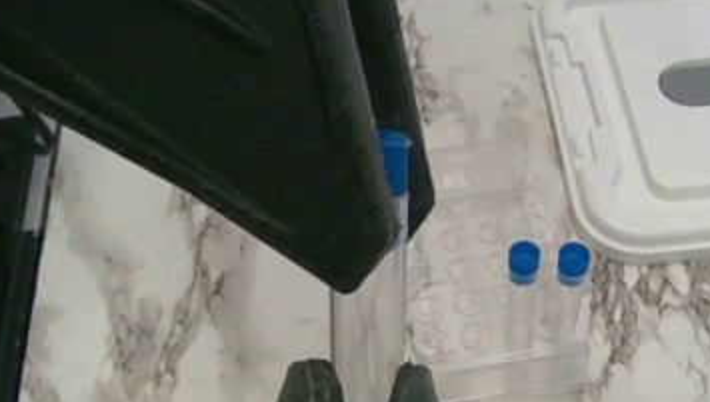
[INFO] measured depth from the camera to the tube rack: 42cm.
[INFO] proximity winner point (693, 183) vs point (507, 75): Point (693, 183).
